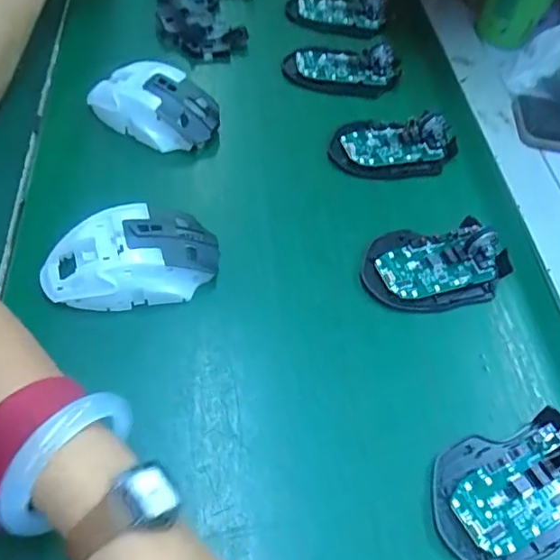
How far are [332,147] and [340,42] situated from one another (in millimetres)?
173

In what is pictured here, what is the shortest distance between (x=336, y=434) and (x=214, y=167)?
253mm

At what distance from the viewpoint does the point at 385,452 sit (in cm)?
32.2

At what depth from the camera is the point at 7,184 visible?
16.28 inches

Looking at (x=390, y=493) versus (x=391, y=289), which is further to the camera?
(x=391, y=289)

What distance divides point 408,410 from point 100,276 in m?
0.214

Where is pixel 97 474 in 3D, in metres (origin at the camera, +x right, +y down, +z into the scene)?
(-0.071, 0.076, 0.204)

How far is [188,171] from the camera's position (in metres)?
0.468

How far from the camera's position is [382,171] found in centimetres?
47.5

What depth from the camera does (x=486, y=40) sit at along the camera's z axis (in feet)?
2.058

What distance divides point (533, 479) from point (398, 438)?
8.1 cm

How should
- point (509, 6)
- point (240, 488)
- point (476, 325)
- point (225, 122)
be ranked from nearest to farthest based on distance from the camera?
point (240, 488) → point (476, 325) → point (225, 122) → point (509, 6)

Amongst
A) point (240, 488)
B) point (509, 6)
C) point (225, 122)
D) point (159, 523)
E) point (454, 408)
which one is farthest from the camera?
point (509, 6)

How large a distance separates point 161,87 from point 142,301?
194 millimetres

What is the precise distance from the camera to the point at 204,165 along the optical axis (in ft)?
1.537

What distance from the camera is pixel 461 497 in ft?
0.992

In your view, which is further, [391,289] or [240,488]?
[391,289]

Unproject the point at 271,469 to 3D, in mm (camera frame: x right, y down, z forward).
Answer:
(-5, 111, 308)

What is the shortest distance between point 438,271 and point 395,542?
0.199 metres

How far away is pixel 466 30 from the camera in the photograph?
25.06 inches

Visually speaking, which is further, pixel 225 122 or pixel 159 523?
pixel 225 122

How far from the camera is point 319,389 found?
348 mm

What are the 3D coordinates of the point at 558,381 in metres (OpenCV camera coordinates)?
(0.192, 0.071, 0.370)
